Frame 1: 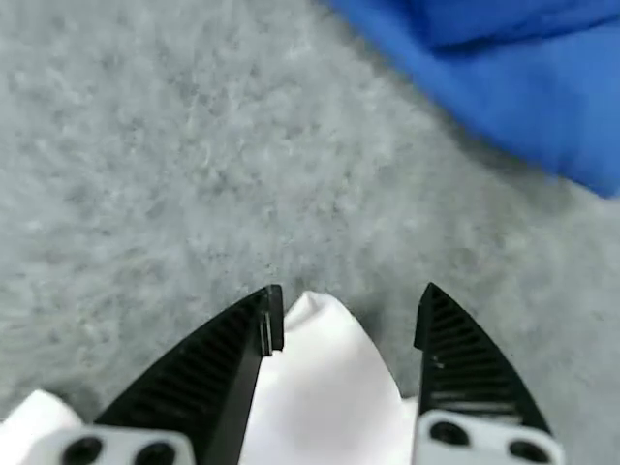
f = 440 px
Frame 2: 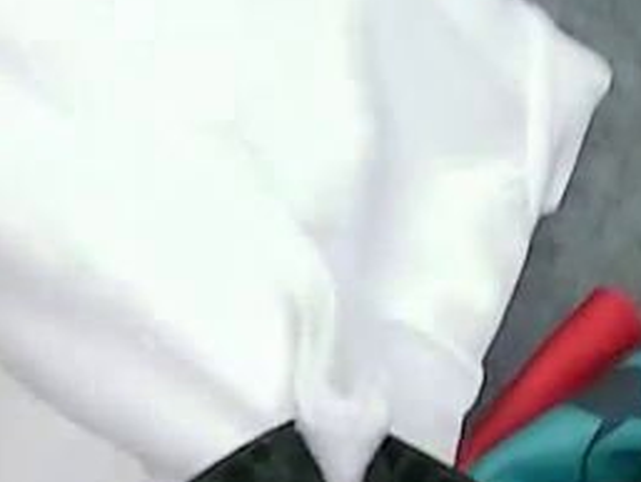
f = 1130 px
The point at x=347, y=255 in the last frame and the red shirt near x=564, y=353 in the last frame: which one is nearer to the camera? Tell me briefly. It looks like the point at x=347, y=255 in the last frame is nearer.
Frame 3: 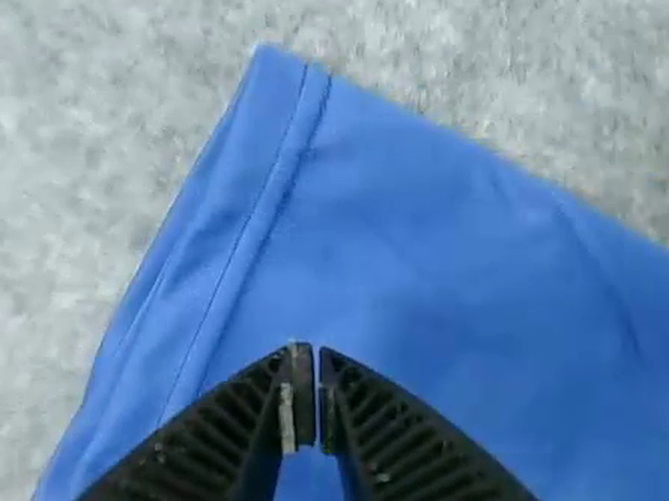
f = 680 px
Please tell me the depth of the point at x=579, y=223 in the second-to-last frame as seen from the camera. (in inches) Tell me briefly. Roughly 11.7 inches from the viewpoint.
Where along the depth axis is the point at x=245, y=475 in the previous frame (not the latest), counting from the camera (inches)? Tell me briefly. Somewhere near 4.7 inches.
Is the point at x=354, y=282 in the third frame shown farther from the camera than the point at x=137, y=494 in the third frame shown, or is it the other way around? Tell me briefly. The point at x=354, y=282 in the third frame shown is further away.
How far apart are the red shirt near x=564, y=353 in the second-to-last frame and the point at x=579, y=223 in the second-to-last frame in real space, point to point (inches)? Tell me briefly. Best guess: 1.5 inches.
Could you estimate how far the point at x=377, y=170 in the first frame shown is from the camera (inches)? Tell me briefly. The depth is 5.9 inches.
